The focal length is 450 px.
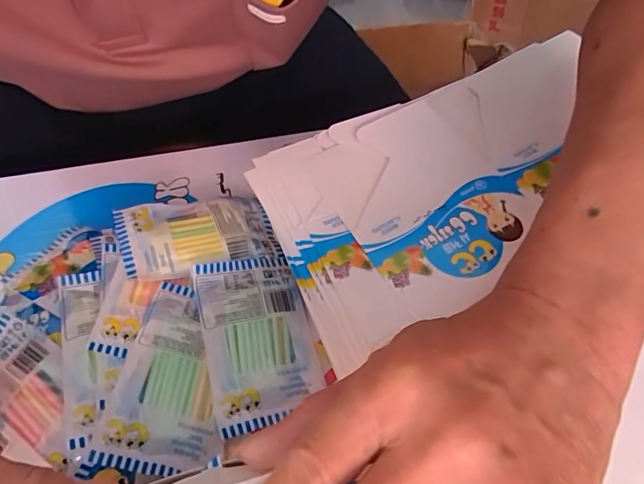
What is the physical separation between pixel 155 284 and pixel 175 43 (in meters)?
0.14

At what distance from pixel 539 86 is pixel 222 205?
239 mm

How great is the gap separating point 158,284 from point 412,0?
1612 mm

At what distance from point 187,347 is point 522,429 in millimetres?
185

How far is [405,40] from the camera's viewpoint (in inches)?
31.93

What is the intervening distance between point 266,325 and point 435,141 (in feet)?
0.54

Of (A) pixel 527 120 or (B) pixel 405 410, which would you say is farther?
(A) pixel 527 120

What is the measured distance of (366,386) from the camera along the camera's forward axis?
14.5cm

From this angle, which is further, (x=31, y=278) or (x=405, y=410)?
(x=31, y=278)

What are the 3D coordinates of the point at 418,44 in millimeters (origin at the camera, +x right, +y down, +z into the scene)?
(172, -354, 810)

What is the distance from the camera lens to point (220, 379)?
257 mm

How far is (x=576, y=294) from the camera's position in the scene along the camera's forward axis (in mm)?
169

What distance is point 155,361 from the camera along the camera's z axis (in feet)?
0.83

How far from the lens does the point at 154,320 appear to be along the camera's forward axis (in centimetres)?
26.4

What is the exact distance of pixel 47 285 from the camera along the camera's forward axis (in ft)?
0.95

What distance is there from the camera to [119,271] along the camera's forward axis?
27.7 centimetres

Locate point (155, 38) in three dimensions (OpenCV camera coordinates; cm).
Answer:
(-9.5, -11.6, 25.7)

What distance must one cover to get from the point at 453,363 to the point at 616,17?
0.597 ft

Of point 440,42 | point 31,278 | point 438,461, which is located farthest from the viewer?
point 440,42

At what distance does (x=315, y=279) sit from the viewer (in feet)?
0.85

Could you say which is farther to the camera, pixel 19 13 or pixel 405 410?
pixel 19 13

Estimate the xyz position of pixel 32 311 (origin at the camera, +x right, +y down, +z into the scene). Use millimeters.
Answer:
(-188, 45, 294)

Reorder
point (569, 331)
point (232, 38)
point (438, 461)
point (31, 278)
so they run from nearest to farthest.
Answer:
point (438, 461), point (569, 331), point (232, 38), point (31, 278)
